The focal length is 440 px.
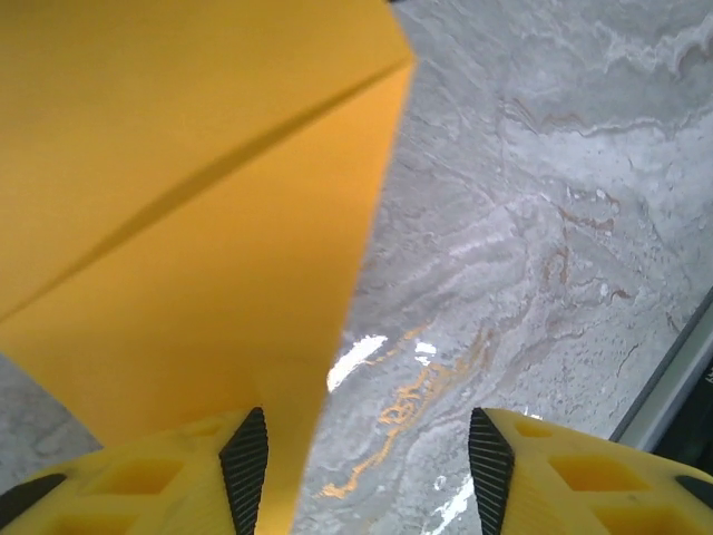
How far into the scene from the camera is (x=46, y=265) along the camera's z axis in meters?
0.085

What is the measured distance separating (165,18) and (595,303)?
18.2 cm

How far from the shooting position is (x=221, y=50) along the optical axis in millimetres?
88

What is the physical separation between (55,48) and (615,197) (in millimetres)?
204

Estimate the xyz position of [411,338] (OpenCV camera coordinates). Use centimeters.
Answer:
(1.6, 2.3, 14.2)

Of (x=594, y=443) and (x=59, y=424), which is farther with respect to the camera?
(x=59, y=424)

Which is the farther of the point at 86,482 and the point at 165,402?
the point at 165,402

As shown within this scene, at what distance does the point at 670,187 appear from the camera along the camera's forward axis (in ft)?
0.696

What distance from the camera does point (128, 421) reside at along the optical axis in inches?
3.83

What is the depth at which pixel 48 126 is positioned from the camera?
0.275 feet

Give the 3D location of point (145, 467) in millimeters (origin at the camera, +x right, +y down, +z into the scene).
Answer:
(-35, 32, 70)

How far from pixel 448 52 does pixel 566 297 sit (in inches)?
4.12

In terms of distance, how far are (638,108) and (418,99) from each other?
0.125m

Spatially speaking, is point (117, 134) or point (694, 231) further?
point (694, 231)

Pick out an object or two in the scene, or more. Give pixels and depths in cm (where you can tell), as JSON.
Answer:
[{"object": "paper", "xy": [201, 223]}, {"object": "metal rail", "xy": [668, 380], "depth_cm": 20.9}]

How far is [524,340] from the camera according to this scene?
0.543 feet

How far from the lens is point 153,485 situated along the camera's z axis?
71mm

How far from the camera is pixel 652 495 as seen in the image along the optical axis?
0.058 metres
